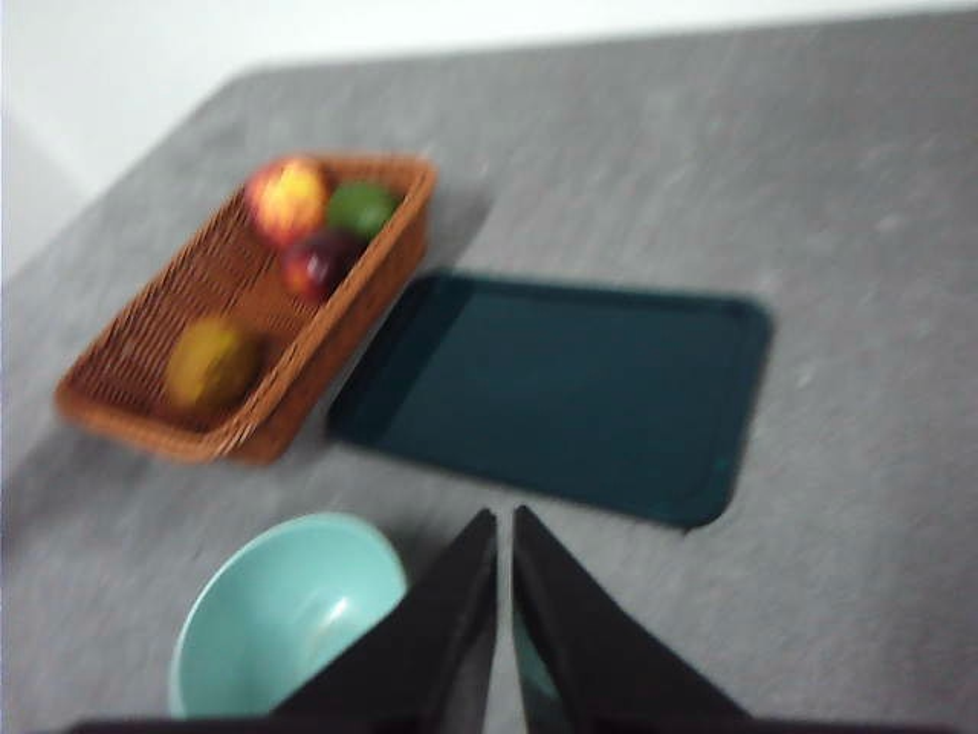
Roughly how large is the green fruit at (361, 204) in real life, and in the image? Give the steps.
Physical size: about 4.0 cm
Endpoints: (351, 231), (370, 184)
Size in pixels = sqrt((370 - 351)^2 + (231 - 184)^2) = 51 px
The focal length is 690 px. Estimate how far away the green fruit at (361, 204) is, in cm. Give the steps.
Depth = focal length * physical size / size in pixels = 690 * 4.0 / 51 = 54.1 cm
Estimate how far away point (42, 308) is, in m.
0.70
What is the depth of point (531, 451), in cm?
41.0
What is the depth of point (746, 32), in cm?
63.5
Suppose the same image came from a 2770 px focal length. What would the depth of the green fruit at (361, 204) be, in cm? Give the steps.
Depth = focal length * physical size / size in pixels = 2770 * 4.0 / 51 = 217.3 cm
